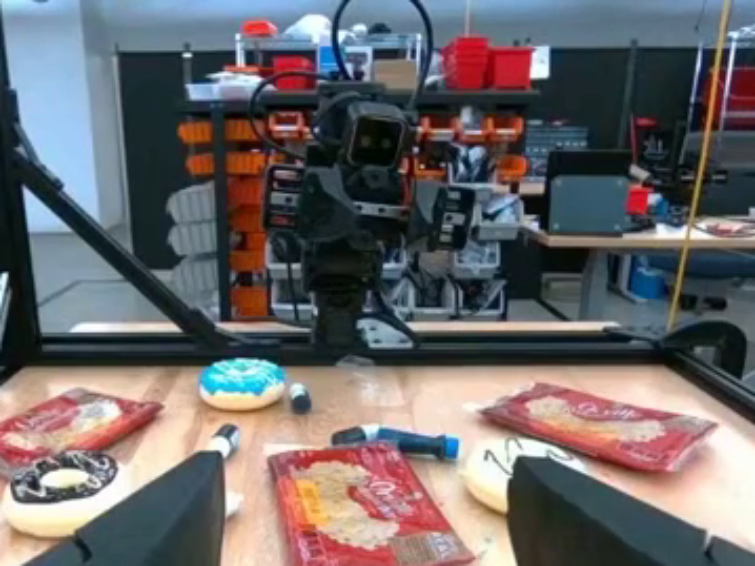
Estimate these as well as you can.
The distance from the fingertips to the packets is 33 centimetres.
